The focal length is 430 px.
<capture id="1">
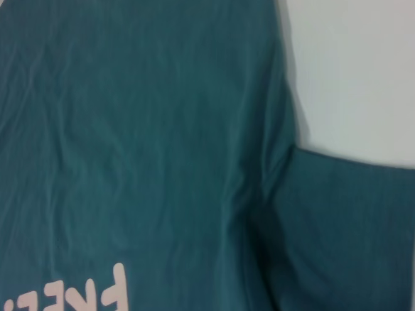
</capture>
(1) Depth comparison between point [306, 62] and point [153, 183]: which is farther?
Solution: Point [153, 183]
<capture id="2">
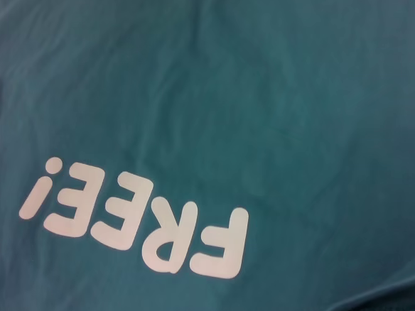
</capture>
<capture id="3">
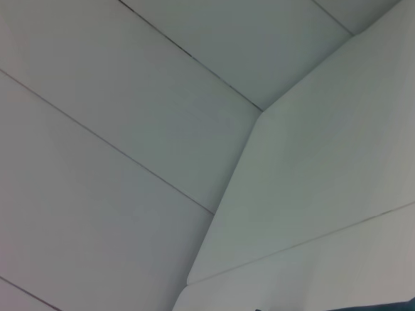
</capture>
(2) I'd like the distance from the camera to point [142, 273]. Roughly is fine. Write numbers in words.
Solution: Forty inches
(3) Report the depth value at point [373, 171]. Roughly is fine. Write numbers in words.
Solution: Twenty-four inches
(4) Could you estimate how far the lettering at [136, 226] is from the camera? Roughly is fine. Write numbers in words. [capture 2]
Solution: Twelve inches
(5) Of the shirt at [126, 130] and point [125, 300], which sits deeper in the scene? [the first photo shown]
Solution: The shirt at [126, 130]
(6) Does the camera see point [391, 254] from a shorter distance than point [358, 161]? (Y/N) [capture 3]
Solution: Y
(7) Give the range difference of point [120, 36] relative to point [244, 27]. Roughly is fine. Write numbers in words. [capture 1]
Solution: Four inches
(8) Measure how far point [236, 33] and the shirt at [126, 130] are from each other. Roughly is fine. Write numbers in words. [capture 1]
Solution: Five inches
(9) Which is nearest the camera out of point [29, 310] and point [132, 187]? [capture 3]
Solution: Point [29, 310]
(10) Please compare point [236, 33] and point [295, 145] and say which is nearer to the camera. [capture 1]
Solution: Point [295, 145]
